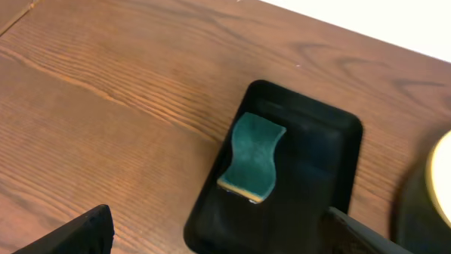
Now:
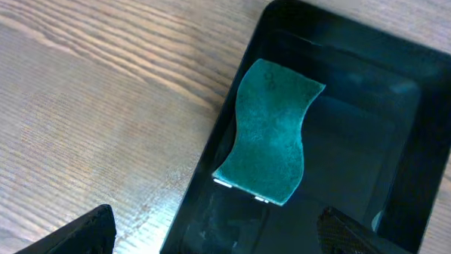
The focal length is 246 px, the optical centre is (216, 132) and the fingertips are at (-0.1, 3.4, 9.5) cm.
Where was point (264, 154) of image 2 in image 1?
[250, 167]
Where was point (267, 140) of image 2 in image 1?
[252, 159]
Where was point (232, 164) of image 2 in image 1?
[230, 173]
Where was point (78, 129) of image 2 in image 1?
[125, 153]
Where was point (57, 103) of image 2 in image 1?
[112, 136]
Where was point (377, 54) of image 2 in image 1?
[315, 113]
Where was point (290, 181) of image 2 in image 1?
[267, 183]
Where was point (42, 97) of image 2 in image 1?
[102, 132]
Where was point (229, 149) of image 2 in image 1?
[228, 164]
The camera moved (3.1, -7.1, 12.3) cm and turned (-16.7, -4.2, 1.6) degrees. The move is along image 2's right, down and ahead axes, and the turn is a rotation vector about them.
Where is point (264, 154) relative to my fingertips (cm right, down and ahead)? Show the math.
In image 1: (250, 167)
Lens distortion: small
With the camera's turn undone = (250, 167) rotated by (16.7, 4.2, -1.6) degrees = (269, 94)
Disparity in y = 94 - 154 = -60 px
Pixels from centre = 94 - 132 = -38 px
Depth = (focal length * move down - pixels from centre * move ahead) / disparity = (246 * (-7.1) - (-38) * 12.3) / (-60) = (-1746.6 - (-467.4)) / (-60) = -1279.2 / (-60) = 21.3 cm
Right of the camera = (x - centre x) * depth / focal length = (264 - 216) * 21.3 / 246 = 4.2 cm
Down from the camera = (y - centre y) * depth / focal length = (154 - 132) * 21.3 / 246 = 1.9 cm
From the fingertips = (right, down, depth) - fingertips = (4.2, 1.9, 21.3) - (-0.1, 3.4, 9.5) = (4.3, -1.5, 11.8) cm
Would the fingertips close on that exact spot? no
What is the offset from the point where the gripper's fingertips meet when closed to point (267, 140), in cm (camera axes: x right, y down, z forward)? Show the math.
In image 1: (252, 159)
Lens distortion: small
With the camera's turn undone = (252, 159) rotated by (16.7, 4.2, -1.6) degrees = (271, 85)
Disparity in y = 85 - 140 = -55 px
Pixels from centre = 85 - 132 = -47 px
Depth = (focal length * move down - pixels from centre * move ahead) / disparity = (246 * (-7.1) - (-47) * 12.3) / (-55) = (-1746.6 - (-578.1)) / (-55) = -1168.5 / (-55) = 21.2 cm
Right of the camera = (x - centre x) * depth / focal length = (267 - 216) * 21.2 / 246 = 4.4 cm
Down from the camera = (y - centre y) * depth / focal length = (140 - 132) * 21.2 / 246 = 0.7 cm
From the fingertips = (right, down, depth) - fingertips = (4.4, 0.7, 21.2) - (-0.1, 3.4, 9.5) = (4.5, -2.7, 11.7) cm
Would the fingertips close on that exact spot? no
